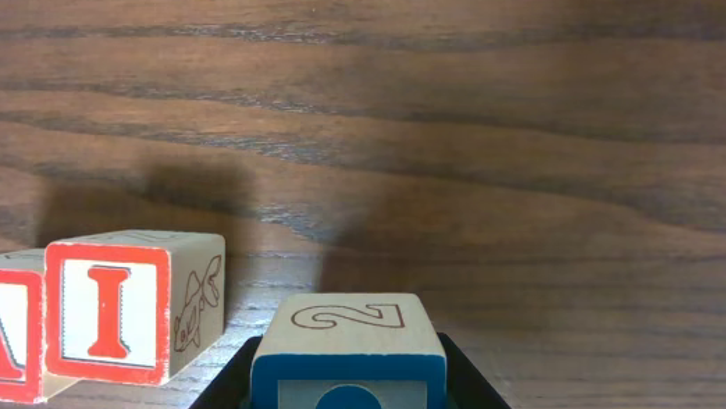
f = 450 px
(1) Point [326, 203] — depth? Use cm.
Solution: 12 cm.
(2) Estimate the true distance between point [590, 324] and point [344, 114]. Use cm.
Solution: 8 cm.
(3) Not the pixel distance, the real one: how far is point [461, 397] from point [326, 203]? Use cm.
Solution: 6 cm.
(4) How long would a straight line from point [113, 397] to point [167, 70] be? Use cm.
Solution: 9 cm.
(5) How far back from the lens is point [590, 324]? Use cm.
Solution: 11 cm.
(6) Compute the depth of point [461, 397] in camera coordinates. Use cm.
Solution: 7 cm.
(7) From where the camera stands, is point [113, 397] or point [56, 246] closer?
Solution: Point [56, 246].
